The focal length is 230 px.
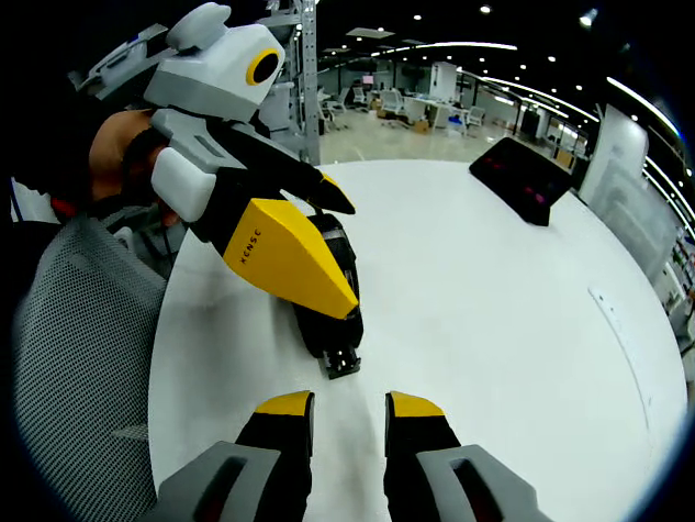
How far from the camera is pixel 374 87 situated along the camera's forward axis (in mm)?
4692

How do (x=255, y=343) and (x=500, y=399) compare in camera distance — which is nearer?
(x=500, y=399)

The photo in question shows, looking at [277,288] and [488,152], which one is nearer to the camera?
[277,288]

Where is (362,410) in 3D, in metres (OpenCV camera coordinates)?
(0.011, 0.105, 0.140)

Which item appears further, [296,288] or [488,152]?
[488,152]

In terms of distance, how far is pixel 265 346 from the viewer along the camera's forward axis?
18.2 cm

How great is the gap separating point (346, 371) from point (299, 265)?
0.112 meters

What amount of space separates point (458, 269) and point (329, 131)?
149.30 inches

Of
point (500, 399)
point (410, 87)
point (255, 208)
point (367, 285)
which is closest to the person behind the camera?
point (255, 208)

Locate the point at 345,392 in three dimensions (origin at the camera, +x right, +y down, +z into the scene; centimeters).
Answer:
(-0.2, 9.6, 15.1)

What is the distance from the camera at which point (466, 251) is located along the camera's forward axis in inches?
10.34

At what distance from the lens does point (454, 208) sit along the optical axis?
1.123ft

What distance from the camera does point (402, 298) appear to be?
0.215 m

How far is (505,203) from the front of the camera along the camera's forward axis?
14.20 inches

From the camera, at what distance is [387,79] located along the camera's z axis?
14.968 feet

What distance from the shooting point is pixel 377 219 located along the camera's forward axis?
12.56 inches

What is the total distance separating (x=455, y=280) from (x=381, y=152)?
8.798ft

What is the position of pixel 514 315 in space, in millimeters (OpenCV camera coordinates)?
(170, 53, 188)

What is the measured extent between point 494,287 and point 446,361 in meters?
0.110

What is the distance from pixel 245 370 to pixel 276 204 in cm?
14.8

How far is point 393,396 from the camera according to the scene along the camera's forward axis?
9.1cm

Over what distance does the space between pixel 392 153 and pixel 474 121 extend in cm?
294.2

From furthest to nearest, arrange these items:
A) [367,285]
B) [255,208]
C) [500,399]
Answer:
[367,285], [500,399], [255,208]
